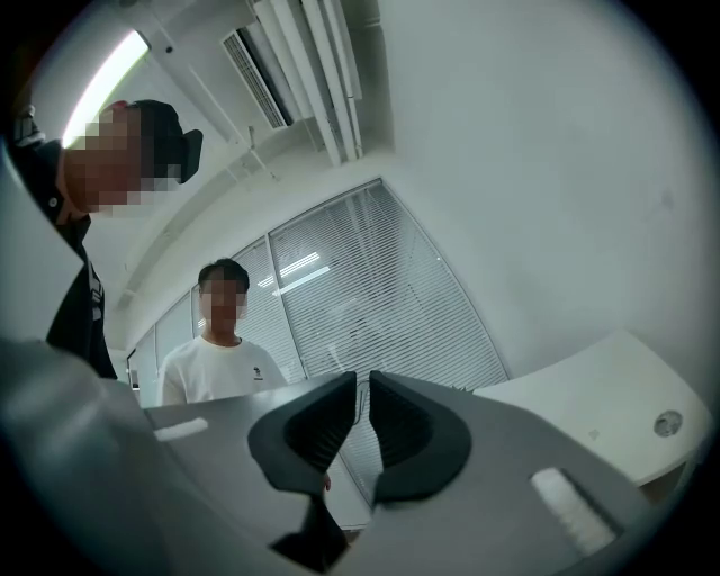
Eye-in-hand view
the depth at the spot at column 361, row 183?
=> I'd say 116.0 centimeters.
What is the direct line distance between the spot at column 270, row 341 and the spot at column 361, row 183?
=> Around 128.6 centimeters, point to point.
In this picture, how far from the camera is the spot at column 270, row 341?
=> It's 100.8 centimeters away.
